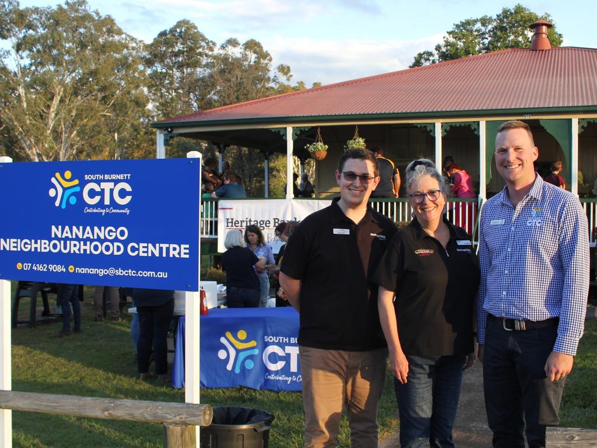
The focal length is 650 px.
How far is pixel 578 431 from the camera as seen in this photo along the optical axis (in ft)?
9.14

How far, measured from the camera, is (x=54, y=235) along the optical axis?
426 cm

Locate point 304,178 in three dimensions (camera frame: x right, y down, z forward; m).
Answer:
(0.16, -1.20, 17.12)

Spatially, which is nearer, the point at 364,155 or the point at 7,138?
the point at 364,155

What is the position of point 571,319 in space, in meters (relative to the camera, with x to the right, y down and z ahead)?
(1.29, 0.45, 3.09)

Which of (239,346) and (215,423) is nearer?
(215,423)

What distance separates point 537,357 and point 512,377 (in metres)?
0.22

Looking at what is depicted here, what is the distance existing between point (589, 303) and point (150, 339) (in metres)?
8.39

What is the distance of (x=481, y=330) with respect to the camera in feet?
11.5

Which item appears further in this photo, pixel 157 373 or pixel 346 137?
pixel 346 137

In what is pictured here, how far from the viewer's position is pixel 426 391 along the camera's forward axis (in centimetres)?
345

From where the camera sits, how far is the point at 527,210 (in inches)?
131

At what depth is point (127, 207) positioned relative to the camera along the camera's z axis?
4039 mm

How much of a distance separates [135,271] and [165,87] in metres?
46.8

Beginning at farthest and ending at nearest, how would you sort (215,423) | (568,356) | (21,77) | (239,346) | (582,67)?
(21,77), (582,67), (239,346), (215,423), (568,356)

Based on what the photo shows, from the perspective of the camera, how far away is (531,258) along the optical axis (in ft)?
10.6

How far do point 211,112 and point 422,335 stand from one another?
45.8 ft

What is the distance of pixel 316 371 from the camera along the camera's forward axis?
360 cm

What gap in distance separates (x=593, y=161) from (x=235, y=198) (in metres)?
8.91

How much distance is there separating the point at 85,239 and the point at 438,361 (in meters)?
2.28

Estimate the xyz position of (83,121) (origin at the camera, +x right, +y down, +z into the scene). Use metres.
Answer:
(-14.12, -6.74, 42.75)

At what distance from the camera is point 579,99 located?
13375mm

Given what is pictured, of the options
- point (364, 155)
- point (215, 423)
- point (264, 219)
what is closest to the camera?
point (364, 155)
